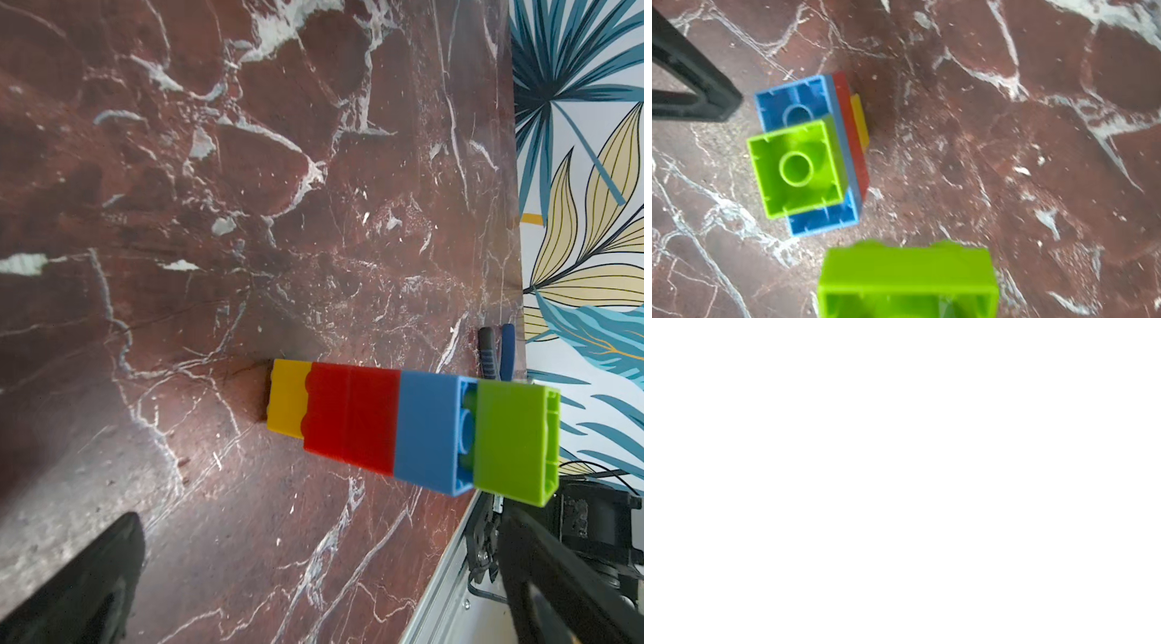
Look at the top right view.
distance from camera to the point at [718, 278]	30.1 centimetres
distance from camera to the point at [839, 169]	16.3 centimetres
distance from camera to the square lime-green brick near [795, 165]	15.8 centimetres
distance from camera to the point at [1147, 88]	27.0 centimetres
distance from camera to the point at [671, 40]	12.6 centimetres
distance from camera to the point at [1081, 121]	27.6 centimetres
